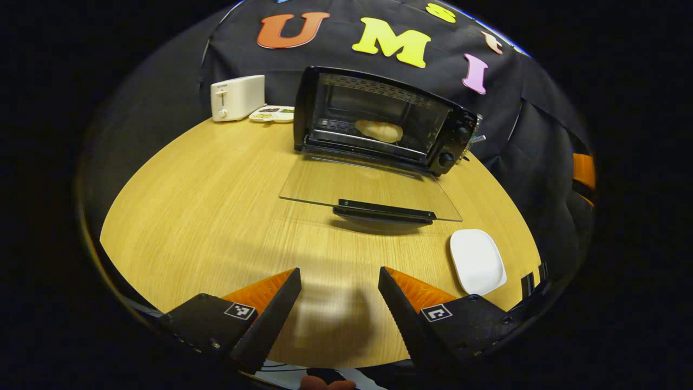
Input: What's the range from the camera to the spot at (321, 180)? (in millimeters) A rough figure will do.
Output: That's 261mm.
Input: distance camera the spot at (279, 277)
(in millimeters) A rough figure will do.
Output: Depth: 116mm.
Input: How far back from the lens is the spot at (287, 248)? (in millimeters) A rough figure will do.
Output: Somewhere near 168mm.
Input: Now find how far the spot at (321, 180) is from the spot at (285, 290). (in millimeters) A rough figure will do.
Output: About 191mm apart.
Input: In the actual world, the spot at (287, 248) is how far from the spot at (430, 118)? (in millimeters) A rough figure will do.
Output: approx 362mm
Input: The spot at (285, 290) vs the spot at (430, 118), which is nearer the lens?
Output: the spot at (285, 290)
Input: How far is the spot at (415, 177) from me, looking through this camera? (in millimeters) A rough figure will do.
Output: 322mm, roughly.
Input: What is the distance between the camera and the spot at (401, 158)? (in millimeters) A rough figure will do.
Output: Maybe 309mm.
